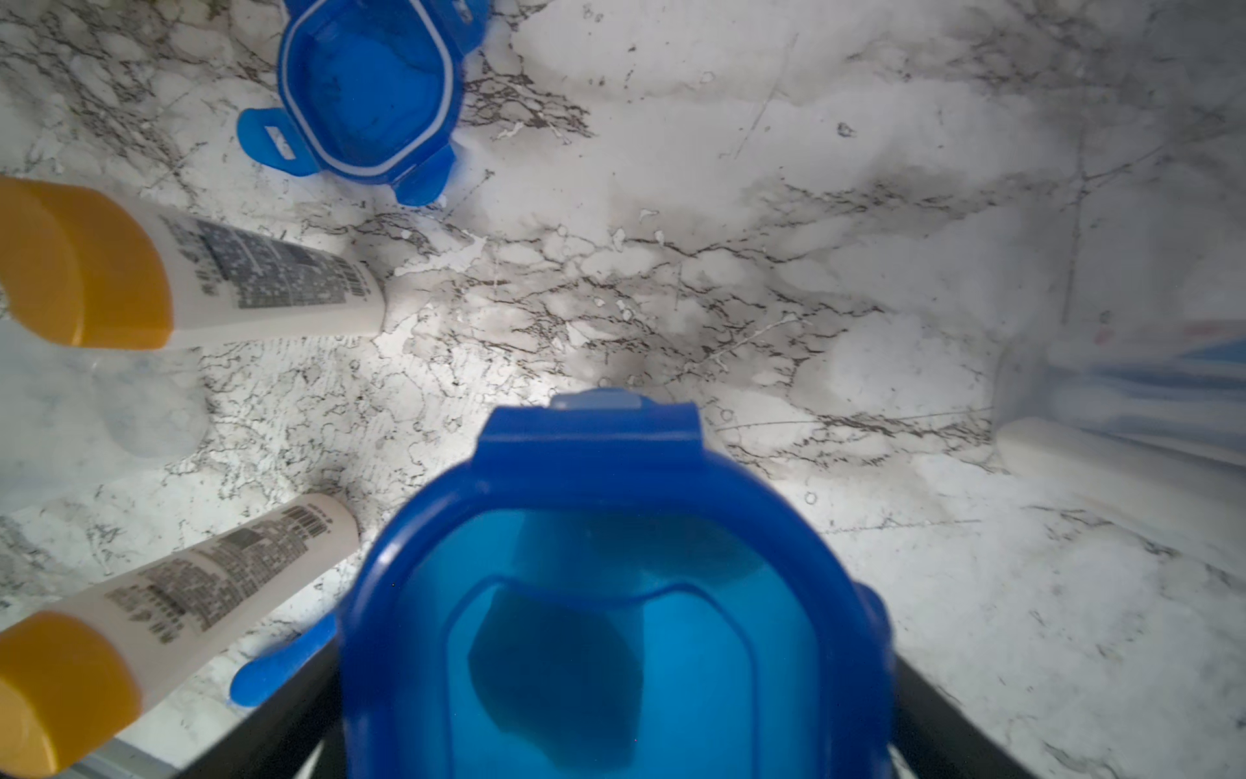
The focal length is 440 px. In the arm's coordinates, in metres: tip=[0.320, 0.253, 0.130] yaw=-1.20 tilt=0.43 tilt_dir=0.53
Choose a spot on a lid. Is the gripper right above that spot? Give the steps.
Lid: pixel (93, 280)
Spot straight below the gripper: (627, 479)
Offset right in the picture ≈ -0.122 m
Offset up in the picture ≈ 0.070 m
Picture right, in the arm's axes = (cos(yaw), sin(yaw)) = (cos(-1.20), sin(-1.20)) = (0.362, -0.932)
Picture up, in the arm's axes = (-sin(yaw), cos(yaw)) = (0.932, 0.362)
Move = offset right * picture right + offset up * picture up = -0.122 * (0.362, -0.932) + 0.070 * (0.932, 0.362) = (0.021, 0.139) m
New position = tip + move = (0.320, 0.253) + (0.021, 0.139) = (0.341, 0.392) m
Distance to move = sqrt(0.021^2 + 0.139^2) = 0.141 m
Lined up (within 0.02 m)? 0.141 >= 0.02, so no
